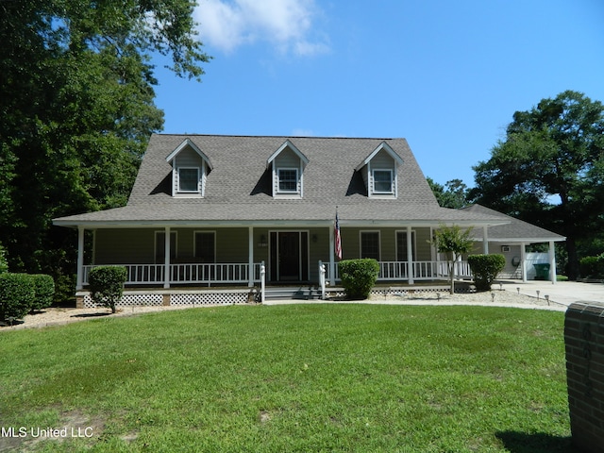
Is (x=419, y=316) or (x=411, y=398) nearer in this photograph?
(x=411, y=398)

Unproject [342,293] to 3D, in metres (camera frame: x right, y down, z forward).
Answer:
(1.57, 2.61, 15.30)

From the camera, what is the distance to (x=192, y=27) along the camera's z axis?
20.8 m

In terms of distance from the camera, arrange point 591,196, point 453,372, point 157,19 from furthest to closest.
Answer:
point 591,196 → point 157,19 → point 453,372

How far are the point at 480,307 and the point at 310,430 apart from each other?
9205 millimetres

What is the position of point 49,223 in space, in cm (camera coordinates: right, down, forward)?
(-1034, -14, 1597)

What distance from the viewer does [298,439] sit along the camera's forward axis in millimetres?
3676

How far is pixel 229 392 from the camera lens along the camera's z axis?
4.88 metres

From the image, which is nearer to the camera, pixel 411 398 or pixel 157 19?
pixel 411 398

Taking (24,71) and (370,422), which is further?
(24,71)

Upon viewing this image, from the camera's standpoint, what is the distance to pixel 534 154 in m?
34.2

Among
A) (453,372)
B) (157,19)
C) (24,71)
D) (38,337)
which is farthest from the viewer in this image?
(157,19)

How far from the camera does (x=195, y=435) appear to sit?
149 inches

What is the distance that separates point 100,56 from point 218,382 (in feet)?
61.8

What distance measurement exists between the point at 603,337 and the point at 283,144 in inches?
616

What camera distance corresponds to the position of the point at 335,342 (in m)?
7.26

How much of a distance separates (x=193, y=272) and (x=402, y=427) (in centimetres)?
1391

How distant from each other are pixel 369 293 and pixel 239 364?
9.37 m

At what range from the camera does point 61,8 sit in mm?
13734

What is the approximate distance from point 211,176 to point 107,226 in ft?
17.8

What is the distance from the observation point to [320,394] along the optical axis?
474cm

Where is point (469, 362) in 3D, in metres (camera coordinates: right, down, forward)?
(2.53, 2.06, 5.88)

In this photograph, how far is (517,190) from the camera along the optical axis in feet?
120
